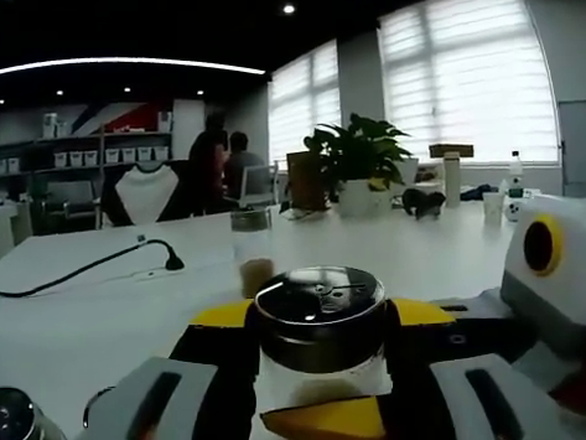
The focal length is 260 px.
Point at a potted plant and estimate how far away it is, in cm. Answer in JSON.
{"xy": [361, 153], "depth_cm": 88.5}
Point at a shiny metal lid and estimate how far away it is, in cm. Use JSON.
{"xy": [320, 295], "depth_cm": 9.9}
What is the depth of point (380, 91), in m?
2.640
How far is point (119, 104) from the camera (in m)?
3.686
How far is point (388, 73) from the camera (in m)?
2.579
